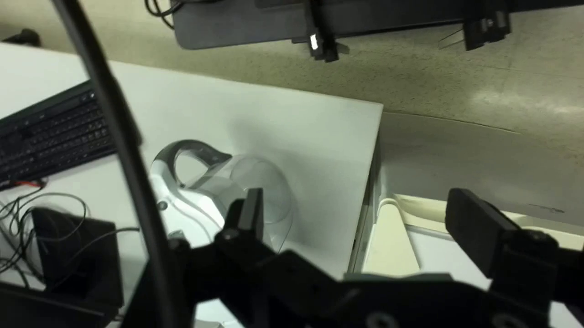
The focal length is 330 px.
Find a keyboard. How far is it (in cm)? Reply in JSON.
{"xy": [54, 132], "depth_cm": 76.7}
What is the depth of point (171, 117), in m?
0.680
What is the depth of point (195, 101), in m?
0.655
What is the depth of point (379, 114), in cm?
57.2
